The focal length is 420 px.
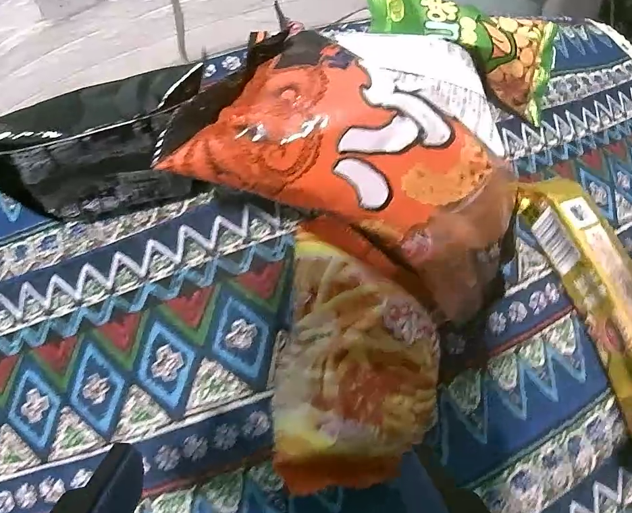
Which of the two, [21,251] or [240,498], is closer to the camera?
[240,498]

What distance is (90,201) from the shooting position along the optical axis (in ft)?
0.608

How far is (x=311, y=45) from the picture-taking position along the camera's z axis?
0.152 metres

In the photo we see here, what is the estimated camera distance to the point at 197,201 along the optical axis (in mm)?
214

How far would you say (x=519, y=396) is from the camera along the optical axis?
177mm

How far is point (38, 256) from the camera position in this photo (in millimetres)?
190

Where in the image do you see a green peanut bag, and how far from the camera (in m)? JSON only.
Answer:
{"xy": [488, 40], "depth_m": 0.209}

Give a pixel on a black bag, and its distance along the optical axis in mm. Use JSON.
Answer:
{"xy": [83, 154], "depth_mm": 151}

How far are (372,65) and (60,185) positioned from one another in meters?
0.143

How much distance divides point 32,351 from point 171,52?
75.3 centimetres

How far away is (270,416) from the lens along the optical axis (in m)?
0.169

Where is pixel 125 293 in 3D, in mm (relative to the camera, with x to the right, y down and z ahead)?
(-94, 16, 189)

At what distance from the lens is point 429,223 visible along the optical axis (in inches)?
6.17

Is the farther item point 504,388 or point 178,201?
point 178,201

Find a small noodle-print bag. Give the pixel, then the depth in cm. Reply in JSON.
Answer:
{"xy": [353, 377], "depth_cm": 12.8}

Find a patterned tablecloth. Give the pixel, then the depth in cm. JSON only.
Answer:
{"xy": [110, 350], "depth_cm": 17.4}

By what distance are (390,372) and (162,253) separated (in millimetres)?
128

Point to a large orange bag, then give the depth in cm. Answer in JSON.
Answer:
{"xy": [339, 147], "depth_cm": 14.4}

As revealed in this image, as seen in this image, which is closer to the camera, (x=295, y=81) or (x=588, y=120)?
(x=295, y=81)

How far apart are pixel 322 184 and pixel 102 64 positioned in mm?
765

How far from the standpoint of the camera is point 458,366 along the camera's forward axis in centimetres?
18.5

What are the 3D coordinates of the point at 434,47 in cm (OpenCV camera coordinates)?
(6.2, -11.0, 18.9)
